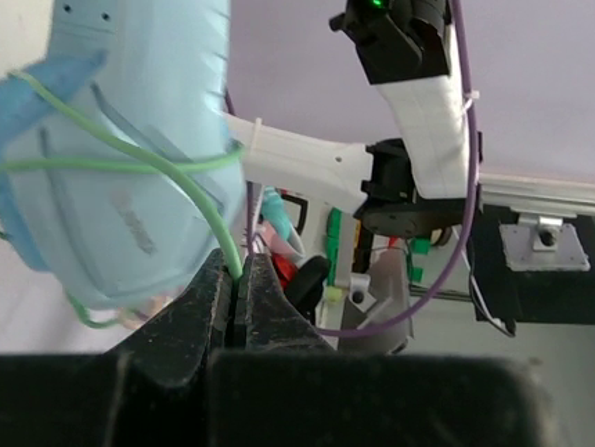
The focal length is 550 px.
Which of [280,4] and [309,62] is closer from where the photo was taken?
[280,4]

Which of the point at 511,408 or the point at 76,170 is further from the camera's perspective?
the point at 76,170

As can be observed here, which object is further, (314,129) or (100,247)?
(314,129)

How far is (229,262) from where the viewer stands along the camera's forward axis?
0.429ft

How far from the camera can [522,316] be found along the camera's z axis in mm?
871

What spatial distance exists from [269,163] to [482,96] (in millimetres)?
408

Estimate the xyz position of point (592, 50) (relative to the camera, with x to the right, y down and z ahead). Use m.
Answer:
(0.387, -0.227, 0.724)

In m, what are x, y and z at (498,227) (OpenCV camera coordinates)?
(0.356, 0.007, 0.987)

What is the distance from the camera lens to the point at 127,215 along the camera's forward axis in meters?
0.241

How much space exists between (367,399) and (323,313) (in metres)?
1.158

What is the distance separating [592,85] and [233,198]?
0.695m

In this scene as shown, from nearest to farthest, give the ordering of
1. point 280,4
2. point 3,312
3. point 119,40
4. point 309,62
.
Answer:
point 119,40 → point 3,312 → point 280,4 → point 309,62

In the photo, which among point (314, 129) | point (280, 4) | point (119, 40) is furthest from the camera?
point (314, 129)

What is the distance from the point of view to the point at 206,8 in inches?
8.74

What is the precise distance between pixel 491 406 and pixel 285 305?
7.1 centimetres

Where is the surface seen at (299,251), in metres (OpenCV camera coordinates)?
(0.003, 0.055, 1.109)

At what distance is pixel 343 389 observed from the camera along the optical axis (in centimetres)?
3.3

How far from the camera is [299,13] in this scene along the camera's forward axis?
76.1cm

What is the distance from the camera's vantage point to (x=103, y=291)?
10.11 inches

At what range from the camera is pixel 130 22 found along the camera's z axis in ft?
0.704

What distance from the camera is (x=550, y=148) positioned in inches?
33.65

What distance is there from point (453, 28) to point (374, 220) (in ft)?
0.709

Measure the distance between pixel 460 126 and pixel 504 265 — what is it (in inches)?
22.99
